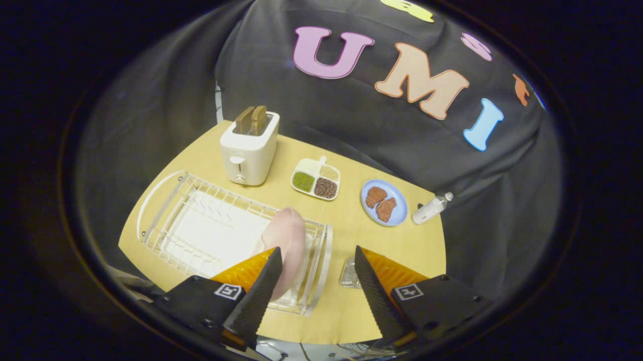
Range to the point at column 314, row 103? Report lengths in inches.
Roughly 24.7 inches.
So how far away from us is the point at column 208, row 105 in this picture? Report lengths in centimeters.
Roughly 59.2 centimeters.
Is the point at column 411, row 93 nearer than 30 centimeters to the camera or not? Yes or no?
No.
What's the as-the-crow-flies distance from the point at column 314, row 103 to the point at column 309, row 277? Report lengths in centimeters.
Roughly 72.5 centimeters.
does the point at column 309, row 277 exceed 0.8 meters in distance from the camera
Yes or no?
No.
